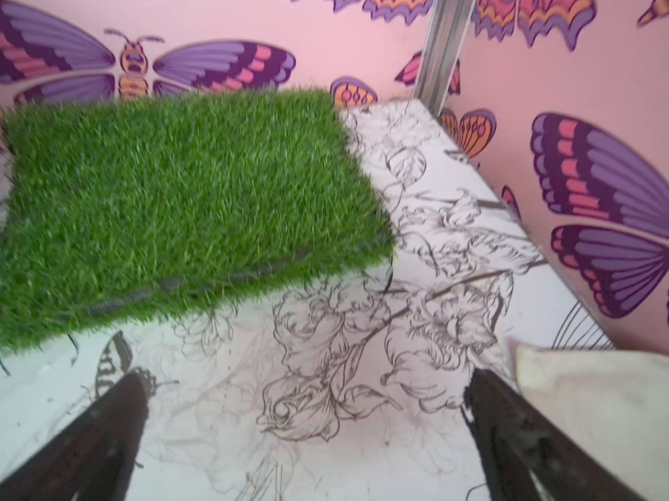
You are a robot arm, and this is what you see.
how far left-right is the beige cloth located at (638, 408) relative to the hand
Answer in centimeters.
right 21.0
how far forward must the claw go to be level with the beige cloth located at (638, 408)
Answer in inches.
2.9
